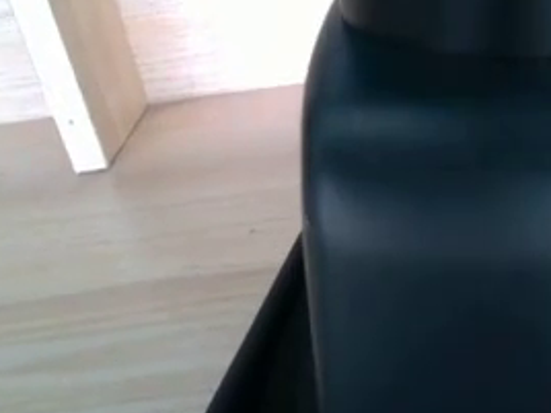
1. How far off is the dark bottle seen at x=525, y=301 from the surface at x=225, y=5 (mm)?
408 millimeters
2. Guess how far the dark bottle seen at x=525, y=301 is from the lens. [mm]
55 millimeters
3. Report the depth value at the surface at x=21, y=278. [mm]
327 millimeters
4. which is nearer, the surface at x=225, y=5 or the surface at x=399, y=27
the surface at x=399, y=27
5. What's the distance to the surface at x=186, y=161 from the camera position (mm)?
397 millimeters
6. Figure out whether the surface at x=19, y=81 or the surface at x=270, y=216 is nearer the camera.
the surface at x=270, y=216
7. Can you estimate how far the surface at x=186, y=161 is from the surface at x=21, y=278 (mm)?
111 millimeters
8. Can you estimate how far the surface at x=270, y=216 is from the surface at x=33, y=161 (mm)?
185 millimeters
